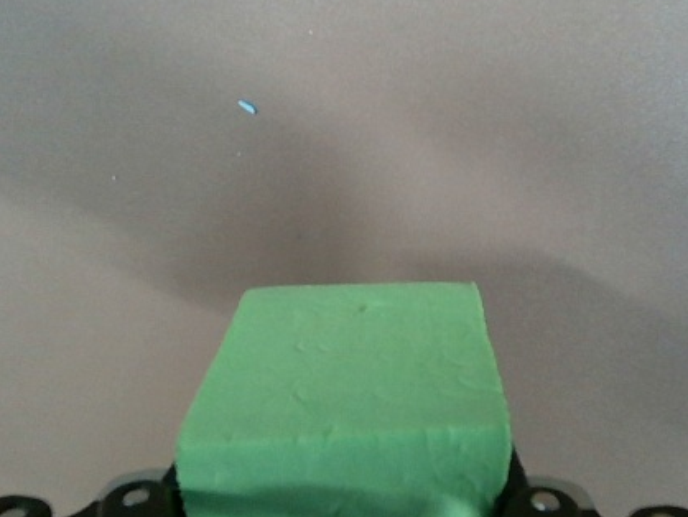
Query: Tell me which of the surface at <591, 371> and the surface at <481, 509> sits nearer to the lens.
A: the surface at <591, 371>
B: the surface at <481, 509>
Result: B
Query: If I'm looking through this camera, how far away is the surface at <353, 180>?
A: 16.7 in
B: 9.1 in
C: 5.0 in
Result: B
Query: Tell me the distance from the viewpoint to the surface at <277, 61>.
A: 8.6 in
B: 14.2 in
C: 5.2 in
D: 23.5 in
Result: A
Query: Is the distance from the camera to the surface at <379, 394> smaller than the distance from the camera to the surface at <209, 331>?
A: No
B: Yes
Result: B
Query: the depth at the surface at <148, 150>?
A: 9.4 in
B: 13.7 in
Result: A
